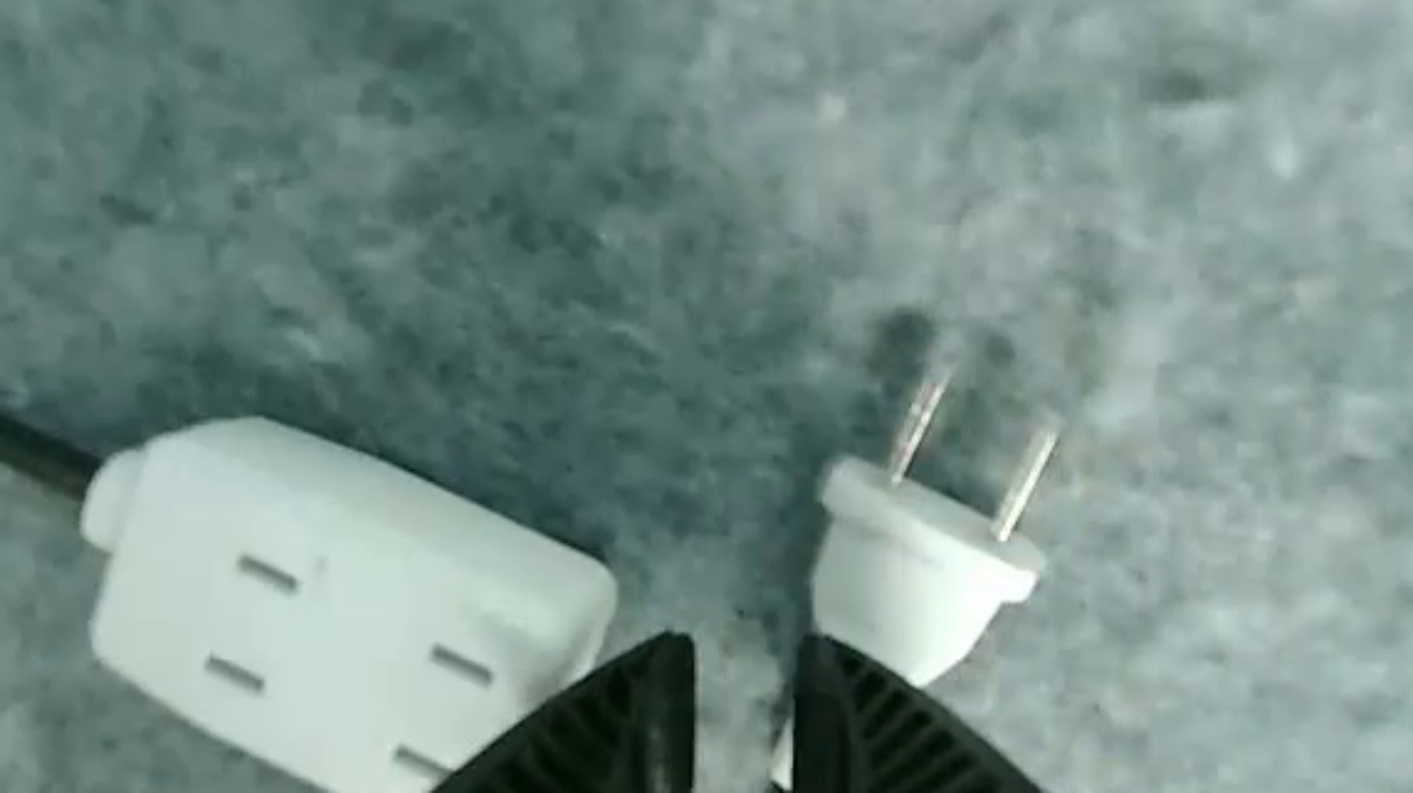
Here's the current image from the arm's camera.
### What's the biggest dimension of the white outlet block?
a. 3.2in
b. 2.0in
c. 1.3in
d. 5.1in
b

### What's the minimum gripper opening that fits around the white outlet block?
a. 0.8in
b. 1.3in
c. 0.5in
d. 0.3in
b

